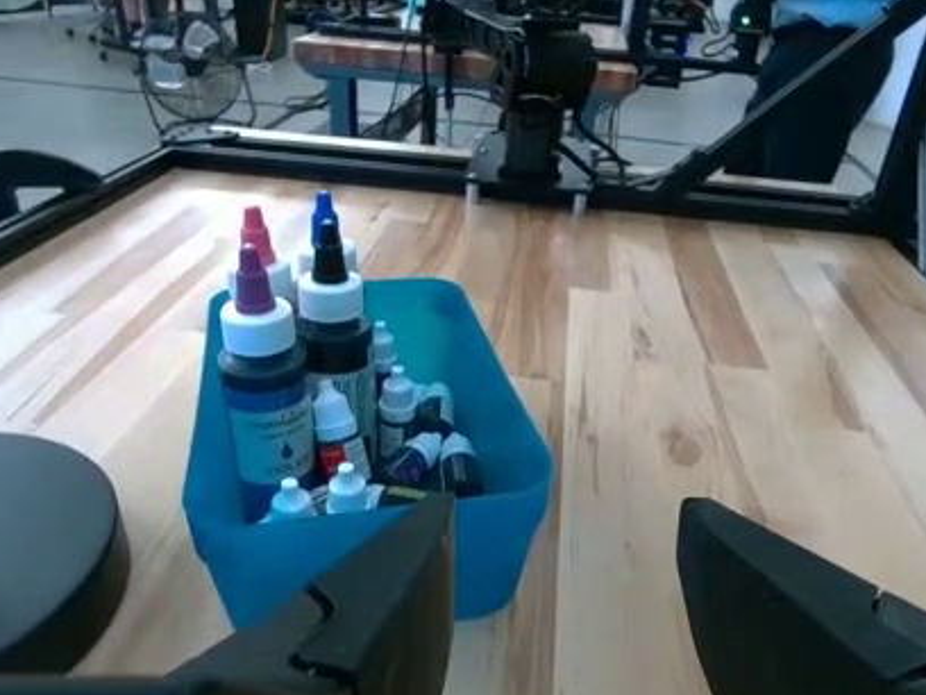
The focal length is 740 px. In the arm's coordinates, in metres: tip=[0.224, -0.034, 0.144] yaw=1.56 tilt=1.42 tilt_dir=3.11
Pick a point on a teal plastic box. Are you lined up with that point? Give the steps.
Teal plastic box: pixel (264, 559)
Where the gripper would land, going straight down: below the picture
Offset right in the picture ~ -0.082 m
Offset up in the picture ~ 0.095 m
Picture right, in the arm's axes = (cos(yaw), sin(yaw)) = (cos(1.56), sin(1.56)) = (0.011, 1.000)
Picture up, in the arm's axes = (-sin(yaw), cos(yaw)) = (-1.000, 0.011)
Move = offset right * picture right + offset up * picture up = -0.082 * (0.011, 1.000) + 0.095 * (-1.000, 0.011) = (-0.096, -0.081) m
Target = tip + move = (0.224, -0.034) + (-0.096, -0.081) = (0.128, -0.115) m
Length of the move = sqrt((-0.096)**2 + (-0.081)**2) = 0.126 m
Lined up (within 0.02 m)? 0.126 >= 0.02, so no
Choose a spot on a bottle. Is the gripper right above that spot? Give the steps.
Bottle: pixel (264, 357)
Where the gripper would land, going straight down: below the picture
Offset right in the picture ~ -0.099 m
Offset up in the picture ~ 0.162 m
Picture right, in the arm's axes = (cos(yaw), sin(yaw)) = (cos(1.56), sin(1.56)) = (0.011, 1.000)
Picture up, in the arm's axes = (-sin(yaw), cos(yaw)) = (-1.000, 0.011)
Move = offset right * picture right + offset up * picture up = -0.099 * (0.011, 1.000) + 0.162 * (-1.000, 0.011) = (-0.163, -0.097) m
Target = tip + move = (0.224, -0.034) + (-0.163, -0.097) = (0.061, -0.131) m
Length of the move = sqrt((-0.163)**2 + (-0.097)**2) = 0.190 m
Lined up (within 0.02 m)? 0.190 >= 0.02, so no
